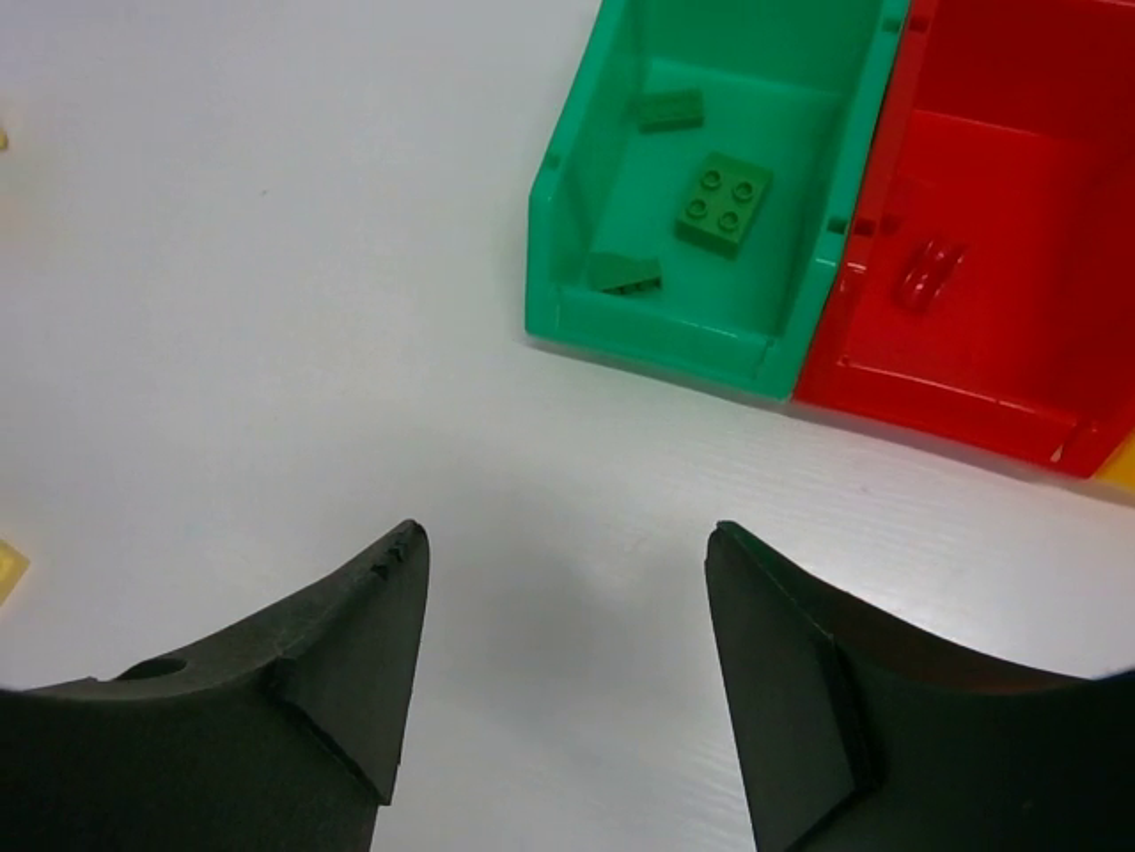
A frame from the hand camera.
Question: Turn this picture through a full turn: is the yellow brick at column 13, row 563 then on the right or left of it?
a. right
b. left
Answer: b.

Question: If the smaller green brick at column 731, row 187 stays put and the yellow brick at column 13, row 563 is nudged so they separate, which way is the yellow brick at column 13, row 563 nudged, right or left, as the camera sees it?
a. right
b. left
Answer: b.

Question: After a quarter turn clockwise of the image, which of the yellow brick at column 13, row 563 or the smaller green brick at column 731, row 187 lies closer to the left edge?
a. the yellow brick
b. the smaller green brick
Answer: a.

